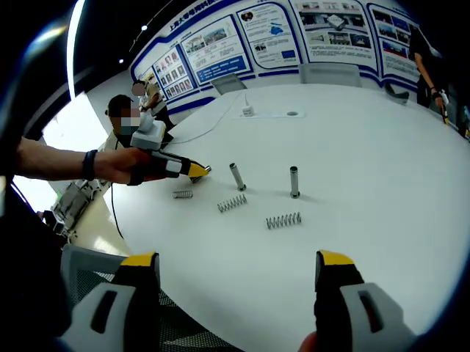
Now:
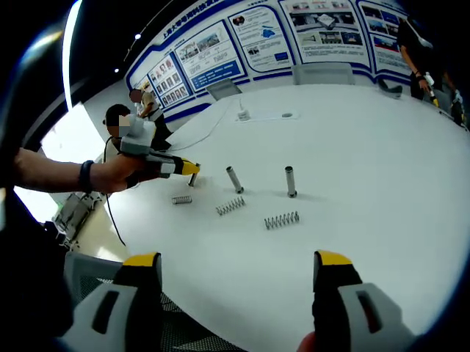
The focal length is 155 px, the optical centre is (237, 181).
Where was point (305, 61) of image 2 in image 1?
[312, 61]
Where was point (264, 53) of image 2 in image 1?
[271, 50]
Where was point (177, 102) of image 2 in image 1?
[181, 94]
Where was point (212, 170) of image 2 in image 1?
[215, 165]
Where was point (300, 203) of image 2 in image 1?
[303, 204]
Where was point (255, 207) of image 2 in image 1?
[257, 206]
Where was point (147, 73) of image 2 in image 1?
[152, 65]
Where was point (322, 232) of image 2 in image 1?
[324, 234]
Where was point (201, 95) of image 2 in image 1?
[206, 89]
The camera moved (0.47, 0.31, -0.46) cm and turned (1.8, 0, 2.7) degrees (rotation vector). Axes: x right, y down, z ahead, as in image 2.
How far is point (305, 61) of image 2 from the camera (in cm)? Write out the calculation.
Same point in image 1: (312, 61)
Lens distortion: too large to triangulate
Estimated depth ~ 139.5 cm
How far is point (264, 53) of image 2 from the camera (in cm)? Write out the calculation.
Same point in image 1: (271, 50)
Lens distortion: too large to triangulate
Estimated depth ~ 154.4 cm
